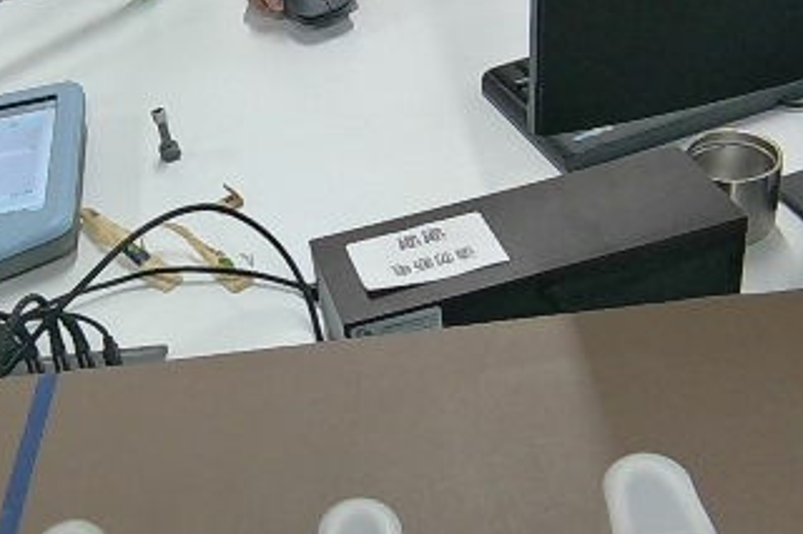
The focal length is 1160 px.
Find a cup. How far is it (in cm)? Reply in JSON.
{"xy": [739, 159], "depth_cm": 71.3}
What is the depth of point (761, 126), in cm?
79.7
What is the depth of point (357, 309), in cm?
61.6
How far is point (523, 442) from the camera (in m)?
0.476
